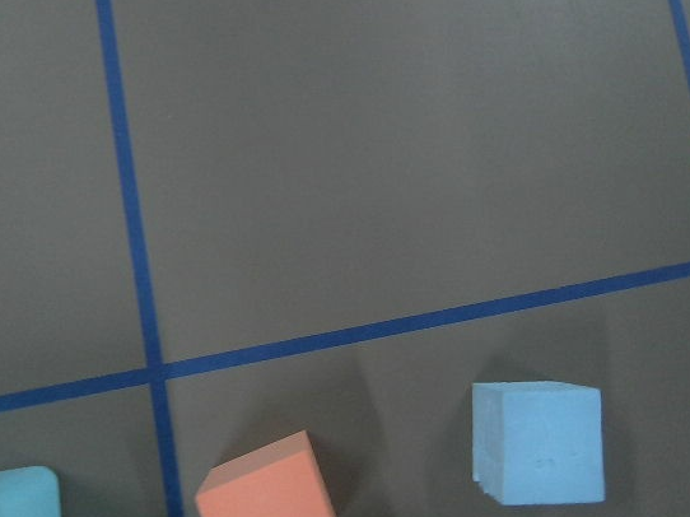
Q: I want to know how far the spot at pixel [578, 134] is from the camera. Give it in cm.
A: 41.2 cm.
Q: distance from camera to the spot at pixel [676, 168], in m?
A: 0.416 m.
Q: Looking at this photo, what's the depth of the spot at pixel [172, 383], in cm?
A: 37.1 cm.
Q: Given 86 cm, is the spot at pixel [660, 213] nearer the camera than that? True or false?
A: True.
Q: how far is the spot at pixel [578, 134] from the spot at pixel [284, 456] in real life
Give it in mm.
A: 290 mm.
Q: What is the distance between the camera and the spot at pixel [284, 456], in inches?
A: 12.5 in.
